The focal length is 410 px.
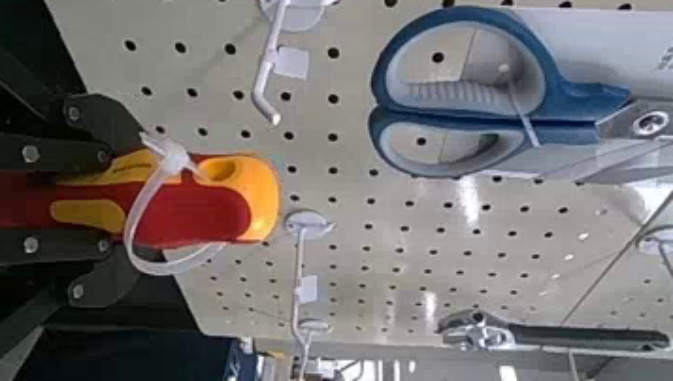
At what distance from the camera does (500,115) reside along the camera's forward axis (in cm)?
14.4

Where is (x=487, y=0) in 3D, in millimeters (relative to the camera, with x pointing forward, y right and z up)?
(206, 75, 95)

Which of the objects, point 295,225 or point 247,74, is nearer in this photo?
point 247,74

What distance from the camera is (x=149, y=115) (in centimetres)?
26.6

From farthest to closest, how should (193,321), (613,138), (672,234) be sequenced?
(193,321) > (672,234) > (613,138)

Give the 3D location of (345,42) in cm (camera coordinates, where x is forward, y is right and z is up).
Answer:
(22.5, 0.5, 8.0)

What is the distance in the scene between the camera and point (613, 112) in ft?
0.47

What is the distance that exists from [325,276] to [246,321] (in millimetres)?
133

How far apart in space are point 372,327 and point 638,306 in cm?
26.4

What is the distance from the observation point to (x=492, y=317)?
25.5 centimetres

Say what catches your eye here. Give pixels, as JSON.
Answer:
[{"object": "red screwdriver", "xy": [129, 195]}]

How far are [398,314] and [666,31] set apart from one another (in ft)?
1.14

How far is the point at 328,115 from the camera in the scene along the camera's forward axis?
259mm

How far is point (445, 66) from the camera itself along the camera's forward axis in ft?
0.76

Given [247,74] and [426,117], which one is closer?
[426,117]

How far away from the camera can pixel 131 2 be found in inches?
8.56

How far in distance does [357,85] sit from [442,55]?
5.0cm

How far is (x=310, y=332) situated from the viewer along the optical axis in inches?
17.77
